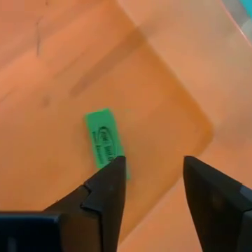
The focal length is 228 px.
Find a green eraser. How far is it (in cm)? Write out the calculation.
Position in the image: (104, 137)
Edges: (91, 141), (118, 133)
Size in the image = sqrt((118 - 91)^2 + (141 - 133)^2) = 28 px
Physical size: about 1.9 cm
Distance from the camera = focal length * physical size / size in the image = 228 * 1.9 / 28 = 15.5 cm
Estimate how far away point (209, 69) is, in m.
0.17
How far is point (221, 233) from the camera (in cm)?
7.1
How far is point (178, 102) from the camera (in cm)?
18.7
